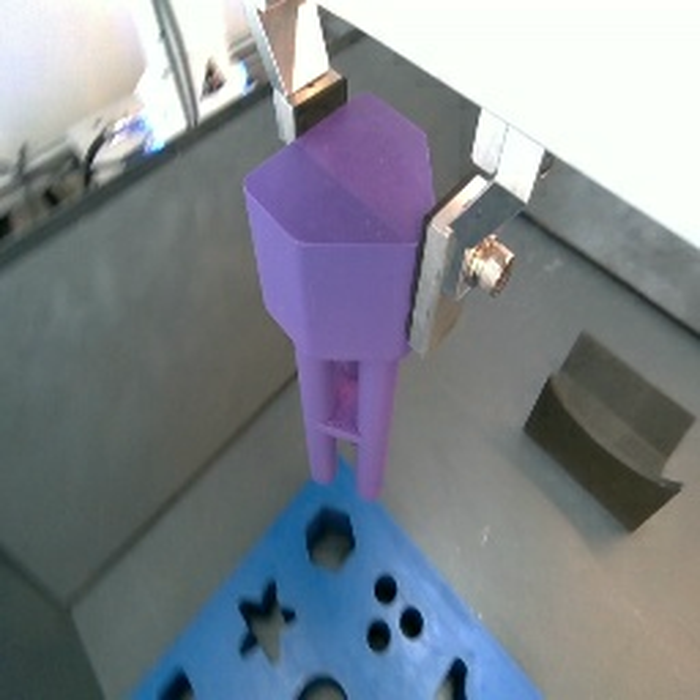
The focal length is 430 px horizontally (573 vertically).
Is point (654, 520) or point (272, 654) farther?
point (654, 520)

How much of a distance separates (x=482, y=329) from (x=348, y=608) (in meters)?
0.30

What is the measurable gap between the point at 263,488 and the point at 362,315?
31.5cm

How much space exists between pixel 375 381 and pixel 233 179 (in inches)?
12.73

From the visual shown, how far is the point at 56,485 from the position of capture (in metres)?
0.37

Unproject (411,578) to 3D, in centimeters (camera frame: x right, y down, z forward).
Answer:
(5.6, 13.6, 34.2)

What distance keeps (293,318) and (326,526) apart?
276 mm

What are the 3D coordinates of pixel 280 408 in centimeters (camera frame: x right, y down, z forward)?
(-6.8, 4.6, 47.4)

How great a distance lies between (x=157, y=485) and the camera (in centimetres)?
41.6

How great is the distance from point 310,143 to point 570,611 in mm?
383

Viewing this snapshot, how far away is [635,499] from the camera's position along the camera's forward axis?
383mm

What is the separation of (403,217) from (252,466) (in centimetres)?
34.8

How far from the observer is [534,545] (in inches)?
15.77

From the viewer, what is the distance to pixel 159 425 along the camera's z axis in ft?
1.36

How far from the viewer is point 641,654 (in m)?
0.36

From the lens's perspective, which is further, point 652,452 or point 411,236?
point 652,452

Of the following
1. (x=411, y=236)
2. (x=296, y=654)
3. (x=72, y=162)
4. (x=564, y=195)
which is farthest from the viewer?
(x=72, y=162)

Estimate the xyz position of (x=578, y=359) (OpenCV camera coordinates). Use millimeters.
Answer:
(262, 5, 471)

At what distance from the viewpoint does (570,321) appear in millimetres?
522

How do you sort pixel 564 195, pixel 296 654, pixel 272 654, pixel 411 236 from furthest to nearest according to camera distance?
pixel 564 195 > pixel 272 654 > pixel 296 654 > pixel 411 236

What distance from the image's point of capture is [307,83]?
0.481 feet

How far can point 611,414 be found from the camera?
45.4 cm

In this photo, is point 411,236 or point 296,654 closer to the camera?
point 411,236
